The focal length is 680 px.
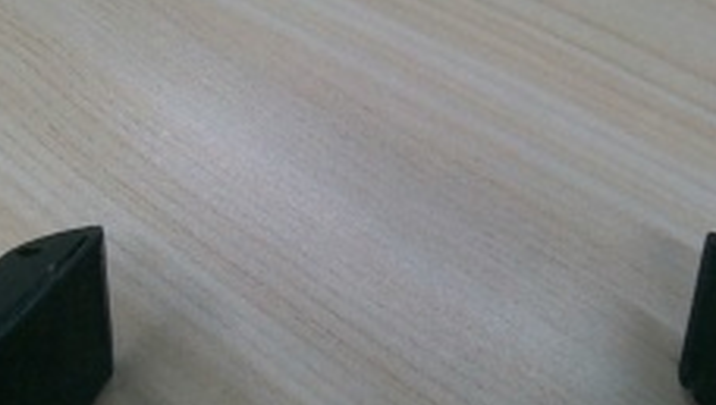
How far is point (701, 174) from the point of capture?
119 millimetres

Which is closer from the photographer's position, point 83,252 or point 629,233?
point 83,252

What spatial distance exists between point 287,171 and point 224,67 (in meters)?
0.03

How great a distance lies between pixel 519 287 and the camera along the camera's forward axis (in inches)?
4.27

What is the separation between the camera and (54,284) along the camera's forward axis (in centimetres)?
7.1

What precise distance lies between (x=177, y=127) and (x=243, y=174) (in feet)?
0.05

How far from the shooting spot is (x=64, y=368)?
0.07 meters

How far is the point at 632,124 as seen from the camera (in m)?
0.12

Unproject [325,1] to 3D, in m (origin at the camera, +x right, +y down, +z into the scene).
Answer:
(-0.007, -0.040, 0.135)

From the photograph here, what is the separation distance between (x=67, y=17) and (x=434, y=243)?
84 millimetres

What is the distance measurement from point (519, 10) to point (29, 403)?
0.11 meters

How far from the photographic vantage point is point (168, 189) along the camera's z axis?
11.5cm

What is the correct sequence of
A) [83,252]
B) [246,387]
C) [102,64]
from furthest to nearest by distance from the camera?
[102,64] → [246,387] → [83,252]

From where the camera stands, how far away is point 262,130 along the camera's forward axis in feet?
0.40

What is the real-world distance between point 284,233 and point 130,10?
0.190 ft

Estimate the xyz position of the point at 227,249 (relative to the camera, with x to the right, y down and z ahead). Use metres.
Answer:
(-0.021, 0.008, 0.110)

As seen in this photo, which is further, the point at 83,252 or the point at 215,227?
the point at 215,227

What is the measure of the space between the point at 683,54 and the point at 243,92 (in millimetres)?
83

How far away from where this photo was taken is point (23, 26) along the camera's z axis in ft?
0.43

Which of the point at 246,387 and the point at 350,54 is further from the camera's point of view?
the point at 350,54

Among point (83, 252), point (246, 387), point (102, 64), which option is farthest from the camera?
point (102, 64)

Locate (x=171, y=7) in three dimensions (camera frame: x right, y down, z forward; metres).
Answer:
(-0.037, -0.038, 0.133)

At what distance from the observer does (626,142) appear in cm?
12.2
